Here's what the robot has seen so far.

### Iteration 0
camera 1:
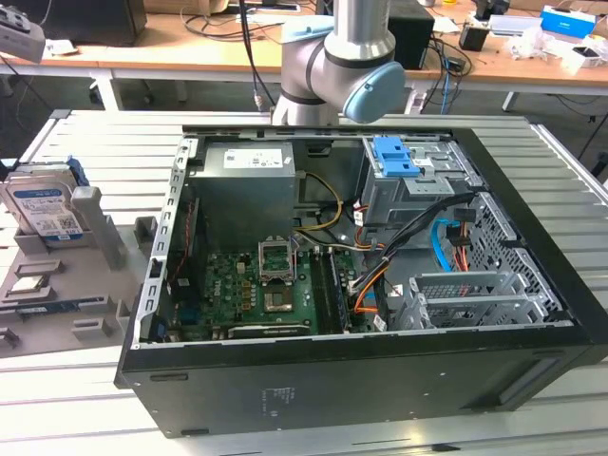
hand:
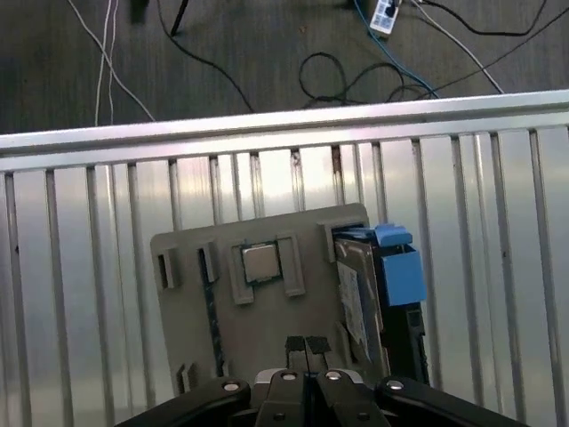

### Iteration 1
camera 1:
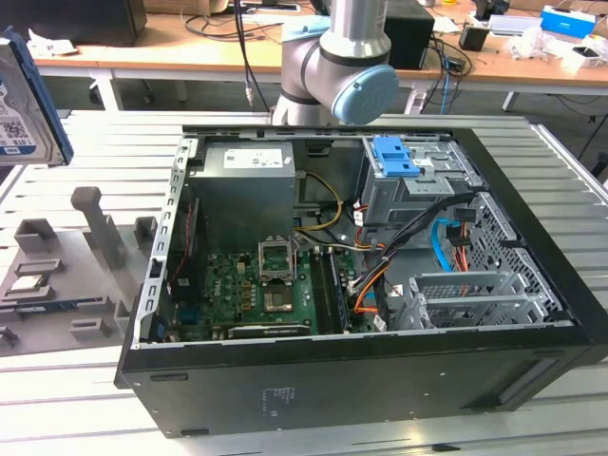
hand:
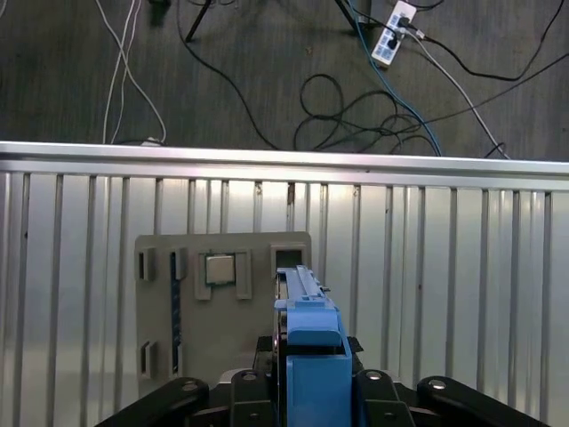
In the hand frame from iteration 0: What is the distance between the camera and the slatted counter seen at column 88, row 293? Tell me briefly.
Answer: Maybe 33.9 cm.
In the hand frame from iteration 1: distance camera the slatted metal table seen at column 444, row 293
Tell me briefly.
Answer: 43.1 cm from the camera.
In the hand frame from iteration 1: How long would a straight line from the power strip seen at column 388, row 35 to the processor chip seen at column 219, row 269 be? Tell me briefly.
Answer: ~121.5 cm
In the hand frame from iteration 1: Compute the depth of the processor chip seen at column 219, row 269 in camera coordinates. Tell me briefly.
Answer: 40.6 cm from the camera.
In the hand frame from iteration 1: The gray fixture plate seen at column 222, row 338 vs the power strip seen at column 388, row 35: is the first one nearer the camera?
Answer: yes
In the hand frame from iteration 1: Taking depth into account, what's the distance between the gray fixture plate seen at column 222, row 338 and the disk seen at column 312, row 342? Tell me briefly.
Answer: My estimate is 31.7 cm.
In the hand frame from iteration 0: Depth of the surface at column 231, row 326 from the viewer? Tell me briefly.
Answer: Estimated at 33.1 cm.
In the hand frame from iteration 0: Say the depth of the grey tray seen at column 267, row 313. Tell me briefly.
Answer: Somewhere near 33.2 cm.
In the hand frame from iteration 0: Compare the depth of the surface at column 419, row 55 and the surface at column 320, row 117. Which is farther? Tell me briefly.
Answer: Looks like the surface at column 419, row 55.
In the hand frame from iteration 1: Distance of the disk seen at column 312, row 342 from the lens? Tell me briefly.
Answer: The camera is 12.3 cm from the disk seen at column 312, row 342.
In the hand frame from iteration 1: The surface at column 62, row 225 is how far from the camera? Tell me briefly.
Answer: Estimated at 42.2 cm.
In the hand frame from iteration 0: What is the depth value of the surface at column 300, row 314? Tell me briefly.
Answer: Around 33.2 cm.
